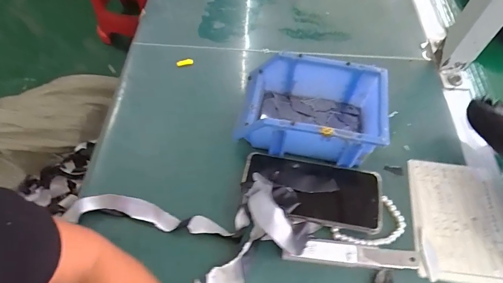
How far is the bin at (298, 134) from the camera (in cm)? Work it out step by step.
Edges: (233, 130), (389, 129)
Physical span across the line of sight ≈ 20.3 cm
Span in the image = sqrt((389 - 233)^2 + (130 - 129)^2) = 156 px
Focal length ≈ 320 px
Distance = focal length * physical span / span in the image = 320 * 20.3 / 156 = 41.6 cm
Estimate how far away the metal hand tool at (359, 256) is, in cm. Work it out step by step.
Edges: (284, 251), (419, 265)
Physical span across the line of sight ≈ 15.1 cm
Span in the image = sqrt((419 - 284)^2 + (265 - 251)^2) = 136 px
Distance = focal length * physical span / span in the image = 320 * 15.1 / 136 = 35.5 cm
